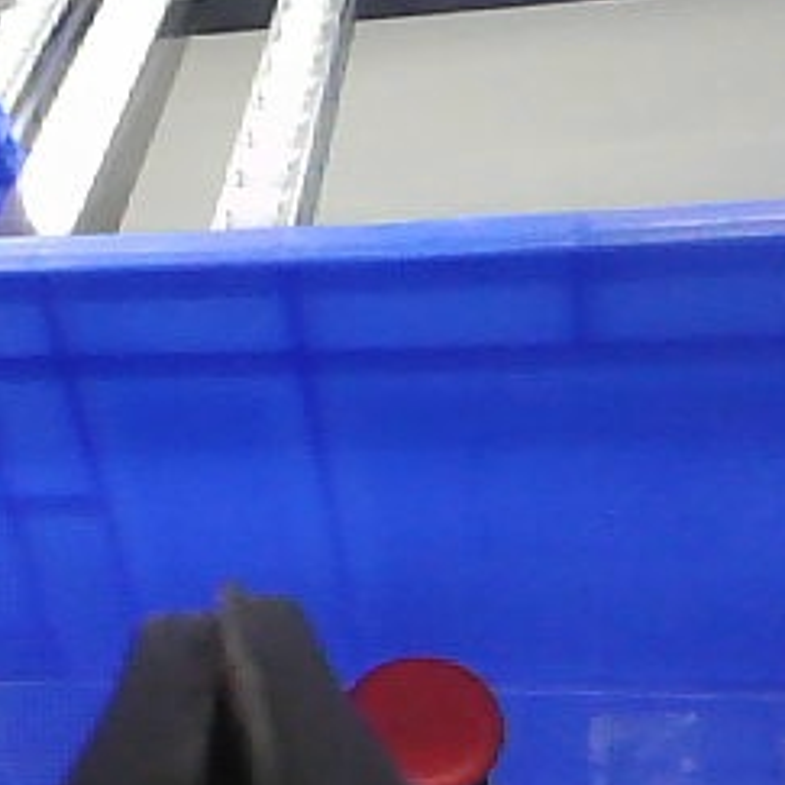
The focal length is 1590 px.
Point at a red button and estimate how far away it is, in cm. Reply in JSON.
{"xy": [428, 709], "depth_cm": 37.8}
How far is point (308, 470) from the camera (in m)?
0.43
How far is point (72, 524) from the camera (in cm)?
45.7
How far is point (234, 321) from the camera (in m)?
0.40
